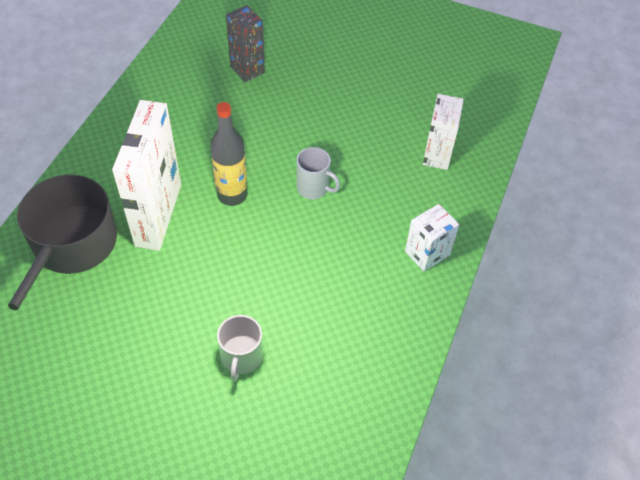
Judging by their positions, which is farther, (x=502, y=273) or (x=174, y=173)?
(x=502, y=273)

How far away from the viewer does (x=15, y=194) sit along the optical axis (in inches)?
108.97

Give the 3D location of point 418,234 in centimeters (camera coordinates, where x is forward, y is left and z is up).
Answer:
(176.8, -21.9, 1.2)

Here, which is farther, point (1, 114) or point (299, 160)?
point (1, 114)

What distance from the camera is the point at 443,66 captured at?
7.288ft

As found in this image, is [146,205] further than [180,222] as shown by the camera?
No

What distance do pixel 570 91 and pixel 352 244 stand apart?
1.667 m

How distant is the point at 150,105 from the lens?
1718 mm

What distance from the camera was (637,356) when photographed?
2.484 metres

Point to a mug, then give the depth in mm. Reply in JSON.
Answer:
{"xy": [240, 341], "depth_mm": 1716}

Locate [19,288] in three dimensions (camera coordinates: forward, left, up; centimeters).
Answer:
(162.0, 61.3, -9.9)

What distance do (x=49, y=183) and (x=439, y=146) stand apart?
0.927 metres

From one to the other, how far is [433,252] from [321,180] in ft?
1.056

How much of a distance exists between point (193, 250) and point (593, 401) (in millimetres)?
1327

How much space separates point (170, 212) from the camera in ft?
6.208

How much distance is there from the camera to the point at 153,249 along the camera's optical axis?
184.5 cm

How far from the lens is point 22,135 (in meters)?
2.921

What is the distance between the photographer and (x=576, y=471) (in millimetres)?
2271
